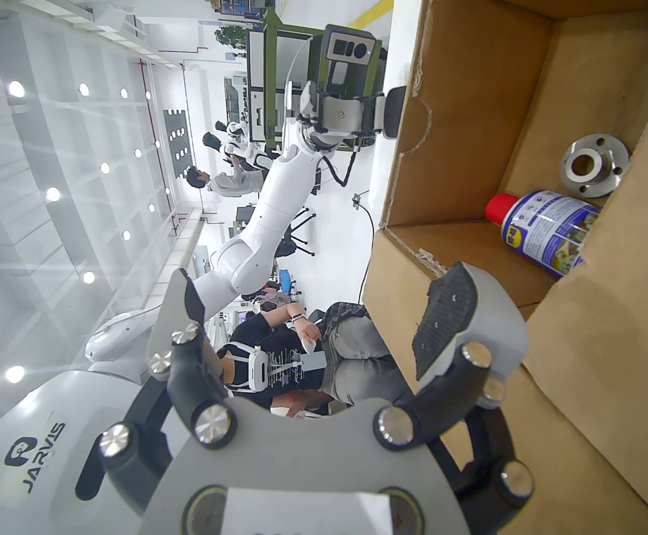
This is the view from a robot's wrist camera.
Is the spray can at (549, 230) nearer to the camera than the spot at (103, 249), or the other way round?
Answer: The spray can at (549, 230).
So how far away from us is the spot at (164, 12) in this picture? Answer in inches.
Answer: Roughly 154.3 inches.
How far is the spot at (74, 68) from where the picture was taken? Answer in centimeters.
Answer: Roughly 346.3 centimeters.
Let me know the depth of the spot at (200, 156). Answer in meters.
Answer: Roughly 5.570 meters.
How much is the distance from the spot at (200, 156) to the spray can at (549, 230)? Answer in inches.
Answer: Roughly 257.1 inches.
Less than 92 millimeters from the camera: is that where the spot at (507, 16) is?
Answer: No.
